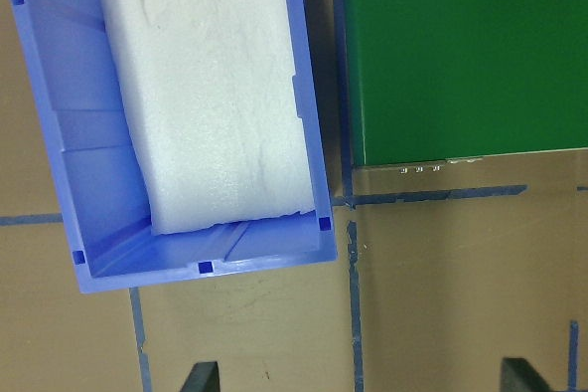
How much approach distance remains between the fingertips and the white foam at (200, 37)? 285 millimetres.
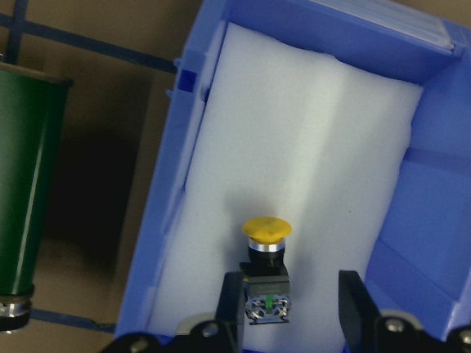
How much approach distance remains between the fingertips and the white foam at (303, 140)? 164 millimetres.
